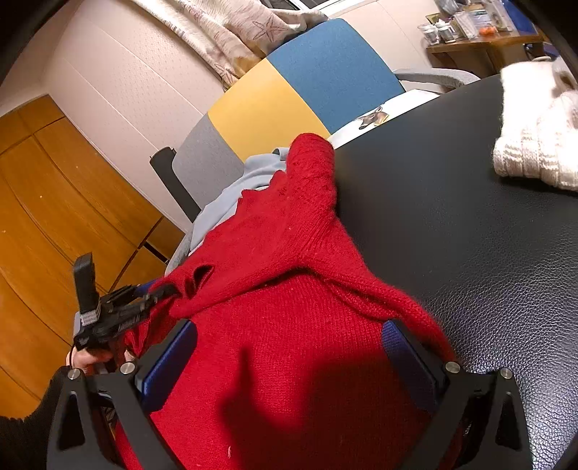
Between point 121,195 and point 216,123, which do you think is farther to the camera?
point 121,195

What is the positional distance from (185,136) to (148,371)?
1.39 meters

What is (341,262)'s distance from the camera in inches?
6.19

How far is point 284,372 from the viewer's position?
132 millimetres

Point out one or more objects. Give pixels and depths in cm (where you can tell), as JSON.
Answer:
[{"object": "cluttered side table", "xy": [475, 44]}, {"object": "black leather-look table", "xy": [451, 216], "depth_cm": 12.8}, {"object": "red knitted sweater", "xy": [289, 289], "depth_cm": 18.4}, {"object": "pale blue garment", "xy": [245, 184]}, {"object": "white knitted garment", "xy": [534, 137]}]

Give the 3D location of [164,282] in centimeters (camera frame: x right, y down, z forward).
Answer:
(-18.2, 4.2, 28.9)

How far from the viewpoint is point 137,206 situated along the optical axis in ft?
4.29

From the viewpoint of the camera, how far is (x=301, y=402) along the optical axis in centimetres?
11.1

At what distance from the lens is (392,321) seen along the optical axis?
0.10 m

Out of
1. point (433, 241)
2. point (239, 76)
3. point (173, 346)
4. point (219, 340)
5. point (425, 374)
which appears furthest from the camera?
point (239, 76)

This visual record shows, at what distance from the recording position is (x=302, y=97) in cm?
70.5

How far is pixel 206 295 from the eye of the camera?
243 millimetres

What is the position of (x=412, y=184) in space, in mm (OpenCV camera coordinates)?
(115, -65, 177)

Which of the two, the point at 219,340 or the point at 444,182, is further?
the point at 219,340

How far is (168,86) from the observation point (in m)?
0.87

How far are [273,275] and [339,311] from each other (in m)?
0.07

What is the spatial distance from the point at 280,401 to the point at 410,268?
12.1 centimetres

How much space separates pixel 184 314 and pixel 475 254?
12.06 inches
